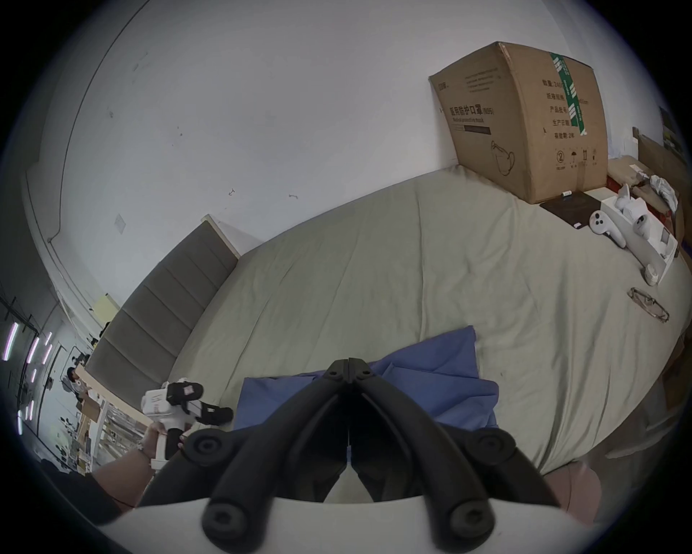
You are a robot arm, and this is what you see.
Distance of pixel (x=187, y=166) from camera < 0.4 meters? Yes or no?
no
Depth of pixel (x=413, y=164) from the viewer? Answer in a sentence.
Pixel (x=413, y=164) has a depth from the camera of 0.938 meters.
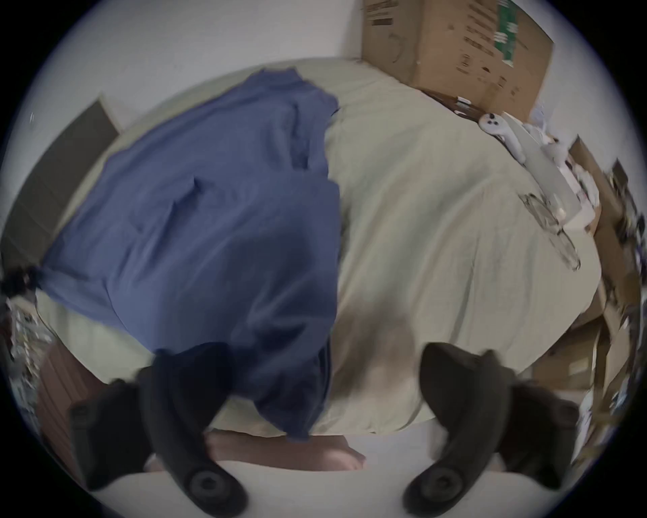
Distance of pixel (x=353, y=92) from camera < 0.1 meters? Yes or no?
no
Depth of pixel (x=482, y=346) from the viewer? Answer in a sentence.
Pixel (x=482, y=346) has a depth from the camera of 0.100 meters.
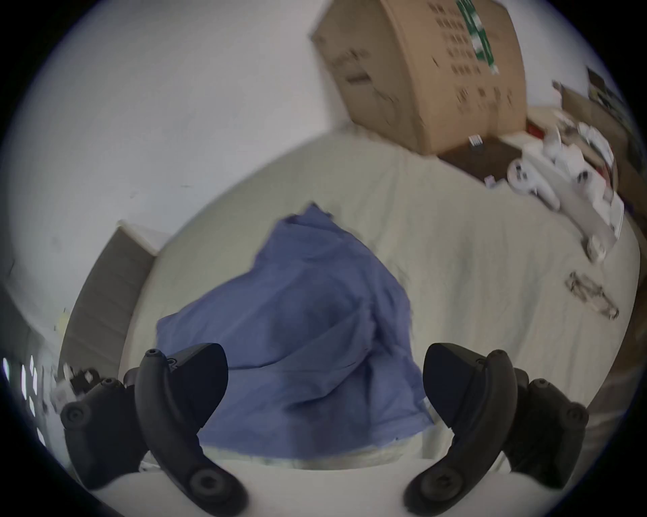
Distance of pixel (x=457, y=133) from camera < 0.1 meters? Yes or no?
no
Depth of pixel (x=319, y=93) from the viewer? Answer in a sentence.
Pixel (x=319, y=93) has a depth from the camera of 0.675 meters.
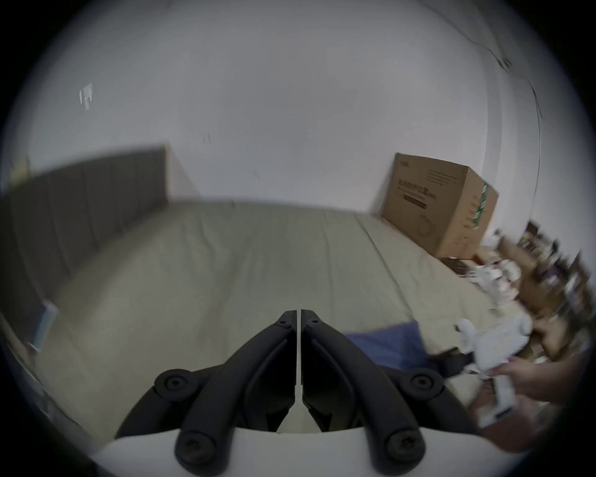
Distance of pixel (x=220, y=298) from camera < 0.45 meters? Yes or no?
yes
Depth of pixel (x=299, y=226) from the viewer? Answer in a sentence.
Pixel (x=299, y=226) has a depth from the camera of 0.724 meters.
